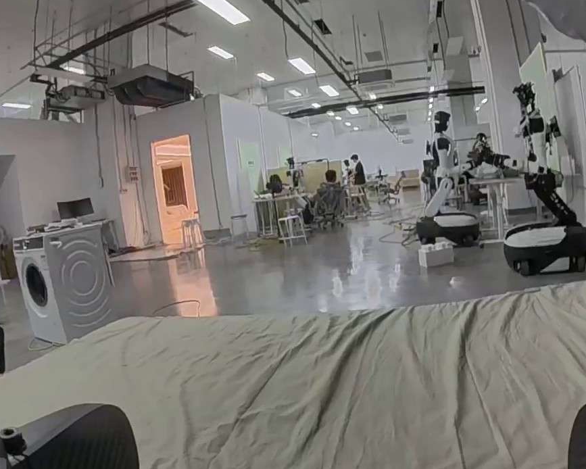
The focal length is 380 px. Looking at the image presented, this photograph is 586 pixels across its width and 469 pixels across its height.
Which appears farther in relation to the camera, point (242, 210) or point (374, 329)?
point (242, 210)

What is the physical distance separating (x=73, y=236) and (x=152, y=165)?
5870mm

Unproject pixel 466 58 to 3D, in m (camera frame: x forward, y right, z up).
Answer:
(6.727, 3.456, 3.626)

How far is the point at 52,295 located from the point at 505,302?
9.323 ft

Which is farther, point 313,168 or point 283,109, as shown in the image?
point 283,109

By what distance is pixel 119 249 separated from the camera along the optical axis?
309.94 inches

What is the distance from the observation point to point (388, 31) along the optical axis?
777.0 centimetres

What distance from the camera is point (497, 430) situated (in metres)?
0.518

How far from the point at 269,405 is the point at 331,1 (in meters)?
8.582

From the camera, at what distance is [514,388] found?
61.2cm

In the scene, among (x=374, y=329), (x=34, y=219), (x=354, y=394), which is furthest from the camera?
(x=34, y=219)

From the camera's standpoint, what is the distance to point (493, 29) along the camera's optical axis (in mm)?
5121

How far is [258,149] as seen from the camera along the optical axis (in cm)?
825.2

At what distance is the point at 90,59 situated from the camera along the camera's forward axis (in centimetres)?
712.0

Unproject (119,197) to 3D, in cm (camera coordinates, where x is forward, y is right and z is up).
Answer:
(779.9, -374.9, 75.8)

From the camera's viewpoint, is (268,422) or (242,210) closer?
(268,422)

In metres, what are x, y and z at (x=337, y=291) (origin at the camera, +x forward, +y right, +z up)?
(3.334, 0.386, -0.504)

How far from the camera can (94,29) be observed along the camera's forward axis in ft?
22.434

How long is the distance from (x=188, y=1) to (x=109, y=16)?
3.267 metres

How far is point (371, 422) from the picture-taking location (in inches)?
24.98

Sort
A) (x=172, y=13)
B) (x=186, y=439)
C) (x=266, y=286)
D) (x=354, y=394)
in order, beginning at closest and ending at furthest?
1. (x=186, y=439)
2. (x=354, y=394)
3. (x=266, y=286)
4. (x=172, y=13)

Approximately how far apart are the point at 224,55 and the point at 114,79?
262.3 centimetres

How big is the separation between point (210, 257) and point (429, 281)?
393.5 cm
